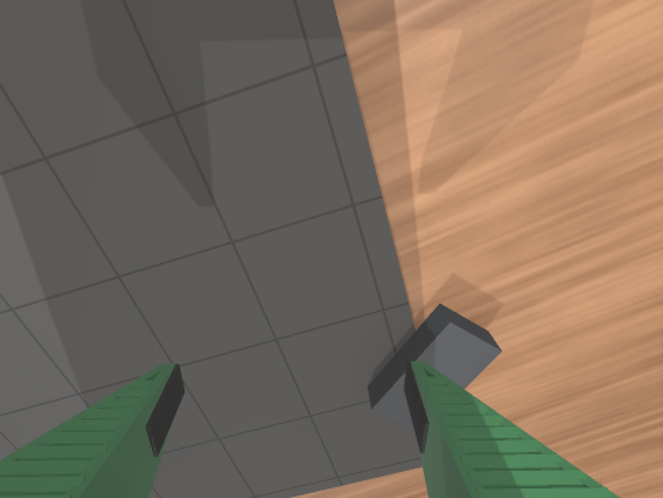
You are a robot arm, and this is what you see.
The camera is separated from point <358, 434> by 23.1 centimetres.
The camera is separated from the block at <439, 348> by 18.7 centimetres.
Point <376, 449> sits 23.7 centimetres from the camera.
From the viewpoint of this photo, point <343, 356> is 20.7 centimetres away.
